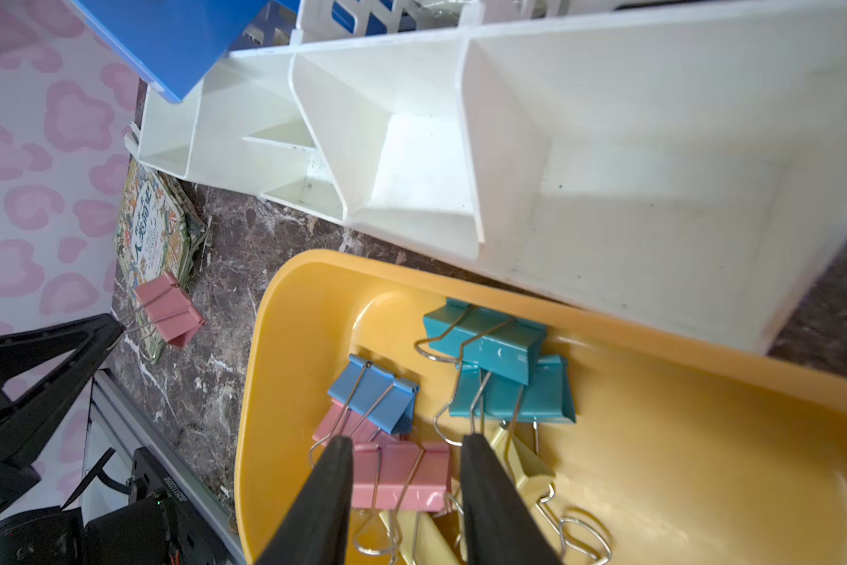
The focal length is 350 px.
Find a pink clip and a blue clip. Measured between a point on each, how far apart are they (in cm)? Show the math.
Pink clip: pixel (396, 454), depth ≈ 18.3 cm
Blue clip: pixel (379, 395), depth ≈ 19.9 cm
Difference in the image plane ≈ 2.5 cm
Depth difference = 19.9 - 18.3 = 1.6 cm
Total distance = √(difference in the image plane² + depth difference²) = √(2.5² + 1.6²) = 3.0 cm
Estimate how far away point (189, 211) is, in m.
0.373
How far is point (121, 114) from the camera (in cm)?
54.2
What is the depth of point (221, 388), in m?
0.332
